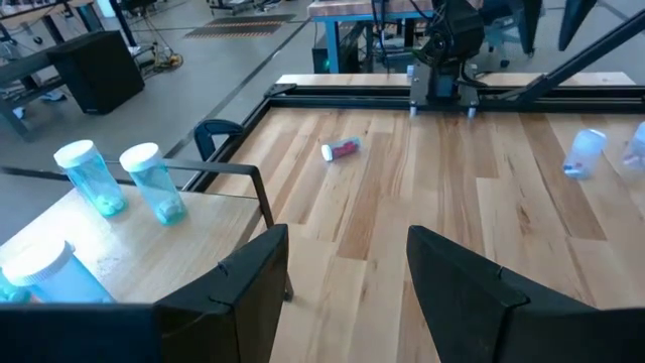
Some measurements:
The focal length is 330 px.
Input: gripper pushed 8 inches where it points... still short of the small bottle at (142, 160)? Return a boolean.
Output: False
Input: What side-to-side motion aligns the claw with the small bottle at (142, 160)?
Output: It's 13.7 centimetres to the left.
